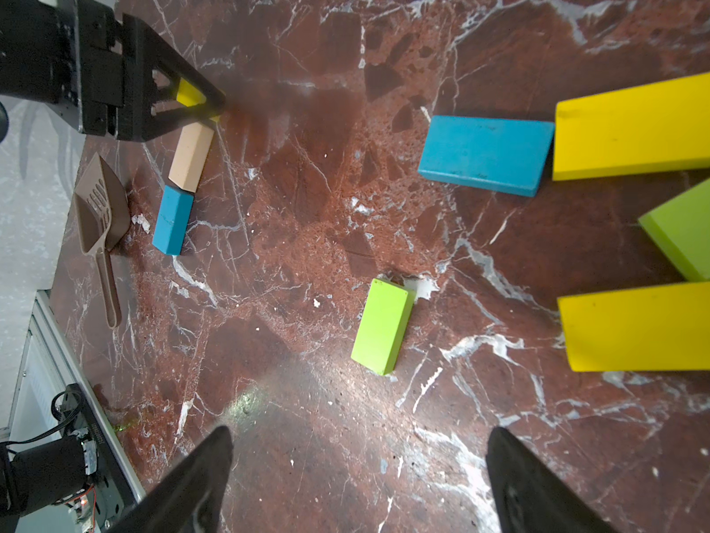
Relative to the camera, the loose green block at (382, 324) sits at a depth of 0.178 m.
Relative to the camera, the blue block at (172, 220) sits at a depth of 0.294 m.
Relative to the camera, the point at (678, 501) sits at a depth of 0.121 m.
